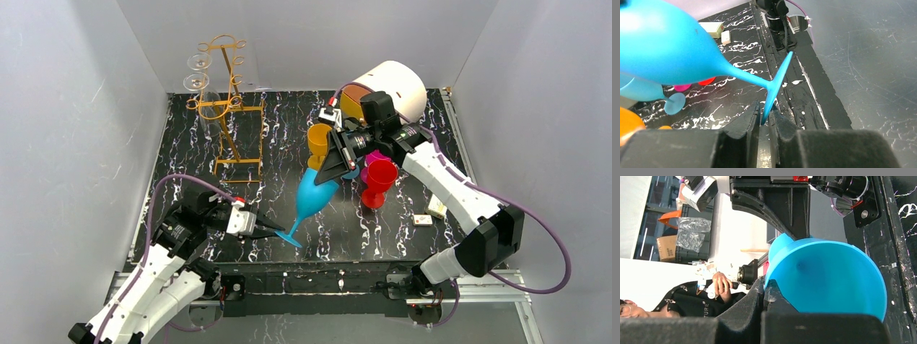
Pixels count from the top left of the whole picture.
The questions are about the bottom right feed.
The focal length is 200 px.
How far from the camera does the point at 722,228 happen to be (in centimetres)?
239.5

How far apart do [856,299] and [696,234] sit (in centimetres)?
222.4

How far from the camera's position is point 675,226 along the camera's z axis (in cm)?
247.1

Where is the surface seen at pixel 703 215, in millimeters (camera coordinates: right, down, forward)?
(-744, -516, 2338)

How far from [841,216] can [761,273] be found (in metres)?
0.614

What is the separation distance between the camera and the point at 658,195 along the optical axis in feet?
8.607

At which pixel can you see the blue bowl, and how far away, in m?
(830, 275), 0.196 m

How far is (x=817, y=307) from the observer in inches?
7.62

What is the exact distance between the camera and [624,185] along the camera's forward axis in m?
2.505

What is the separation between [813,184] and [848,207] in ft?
0.496

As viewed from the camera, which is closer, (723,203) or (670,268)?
(670,268)

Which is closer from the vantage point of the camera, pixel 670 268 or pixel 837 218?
pixel 837 218

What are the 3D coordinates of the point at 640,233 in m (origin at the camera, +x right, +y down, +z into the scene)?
(-1.527, -0.315, 2.452)

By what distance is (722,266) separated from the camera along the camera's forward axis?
44.80 inches

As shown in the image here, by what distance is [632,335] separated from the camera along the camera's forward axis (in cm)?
3.2

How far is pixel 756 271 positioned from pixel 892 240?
2.577 ft

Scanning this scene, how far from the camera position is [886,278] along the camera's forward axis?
414 mm

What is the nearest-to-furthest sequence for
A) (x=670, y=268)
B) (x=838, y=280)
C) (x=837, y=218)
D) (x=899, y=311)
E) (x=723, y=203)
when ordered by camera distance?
1. (x=838, y=280)
2. (x=899, y=311)
3. (x=837, y=218)
4. (x=670, y=268)
5. (x=723, y=203)
